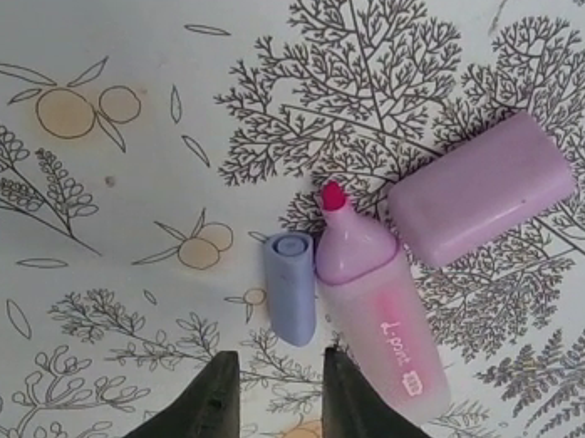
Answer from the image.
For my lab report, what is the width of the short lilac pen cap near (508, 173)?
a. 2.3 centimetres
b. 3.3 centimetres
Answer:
a.
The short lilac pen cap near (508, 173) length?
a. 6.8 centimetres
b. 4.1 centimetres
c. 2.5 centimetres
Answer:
b.
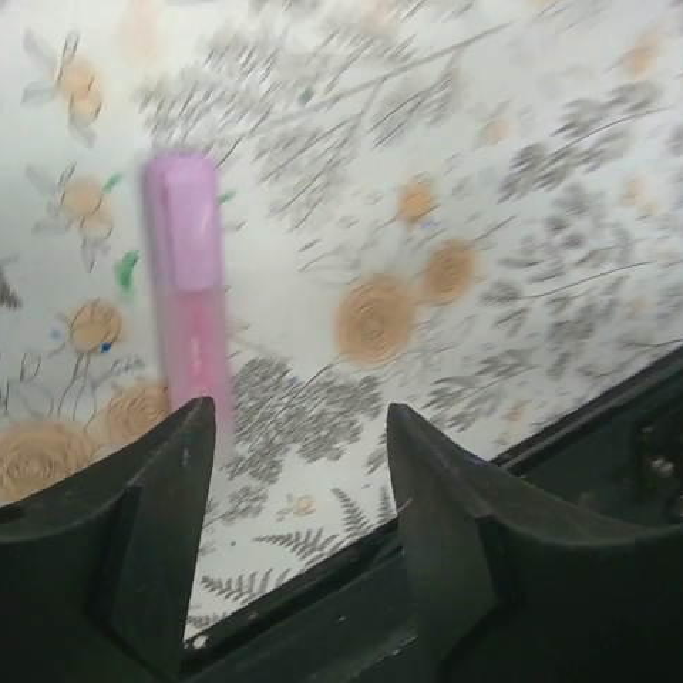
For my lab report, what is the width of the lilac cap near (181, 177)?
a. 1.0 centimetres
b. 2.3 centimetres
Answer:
b.
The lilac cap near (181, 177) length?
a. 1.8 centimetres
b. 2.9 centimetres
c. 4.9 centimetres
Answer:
c.
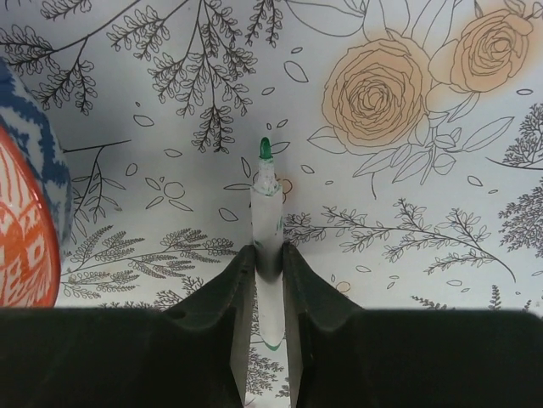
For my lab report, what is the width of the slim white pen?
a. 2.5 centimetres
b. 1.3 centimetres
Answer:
b.
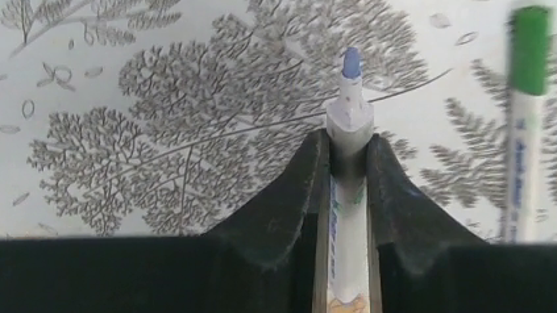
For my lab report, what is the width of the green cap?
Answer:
1.2 centimetres
